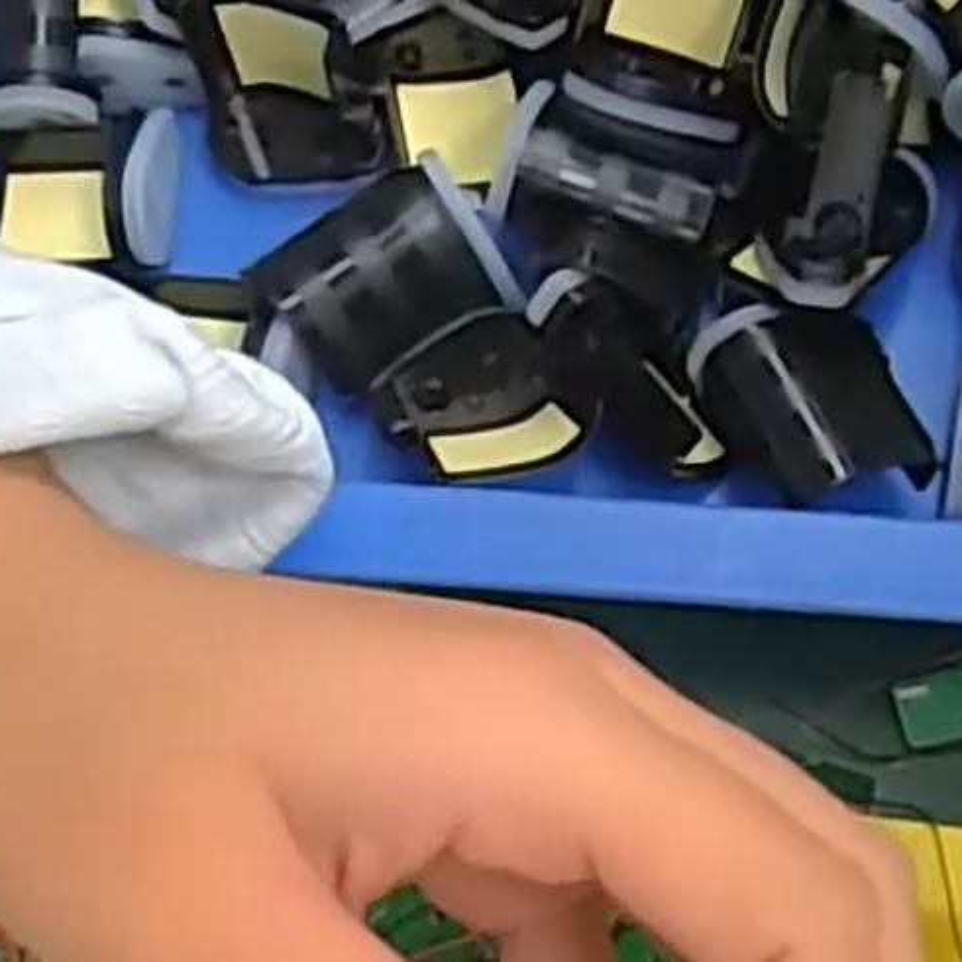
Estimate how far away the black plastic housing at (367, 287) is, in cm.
29.9
